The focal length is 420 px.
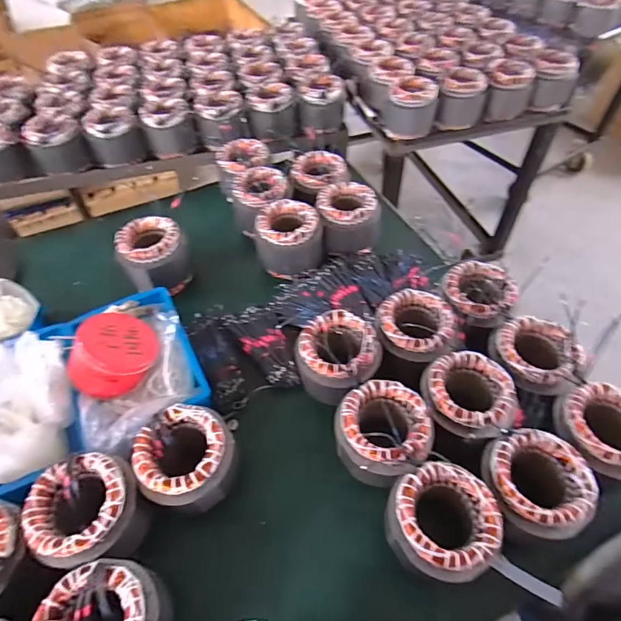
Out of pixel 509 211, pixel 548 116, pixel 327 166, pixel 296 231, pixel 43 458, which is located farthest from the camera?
pixel 509 211

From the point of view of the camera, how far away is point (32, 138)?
1.128m

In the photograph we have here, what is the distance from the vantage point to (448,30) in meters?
1.496

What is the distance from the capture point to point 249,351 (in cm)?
84.1

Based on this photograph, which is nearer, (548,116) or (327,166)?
(327,166)

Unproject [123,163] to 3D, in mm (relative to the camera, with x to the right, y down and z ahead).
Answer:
(-575, -452, 1280)

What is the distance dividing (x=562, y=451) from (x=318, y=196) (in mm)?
706

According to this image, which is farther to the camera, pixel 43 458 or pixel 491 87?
pixel 491 87

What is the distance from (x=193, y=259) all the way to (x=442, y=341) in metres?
0.608

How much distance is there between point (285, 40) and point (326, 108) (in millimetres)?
478

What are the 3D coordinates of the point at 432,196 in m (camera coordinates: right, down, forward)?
(0.632, -0.587, 2.157)

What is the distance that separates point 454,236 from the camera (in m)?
2.068

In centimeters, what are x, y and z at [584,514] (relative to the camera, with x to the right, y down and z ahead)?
(36.8, 27.5, 56.1)

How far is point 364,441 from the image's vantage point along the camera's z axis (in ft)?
2.047

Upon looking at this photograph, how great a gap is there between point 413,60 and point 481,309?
96.0cm

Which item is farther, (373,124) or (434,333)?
(373,124)

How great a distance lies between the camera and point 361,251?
3.355 ft

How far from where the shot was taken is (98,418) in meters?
0.695

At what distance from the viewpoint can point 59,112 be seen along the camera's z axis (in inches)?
47.63

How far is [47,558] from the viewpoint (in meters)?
0.535

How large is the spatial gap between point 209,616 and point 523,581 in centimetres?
47.1

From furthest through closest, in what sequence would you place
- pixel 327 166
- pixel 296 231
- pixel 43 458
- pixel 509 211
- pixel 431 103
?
pixel 509 211 > pixel 431 103 > pixel 327 166 > pixel 296 231 > pixel 43 458

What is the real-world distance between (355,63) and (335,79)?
0.085 m
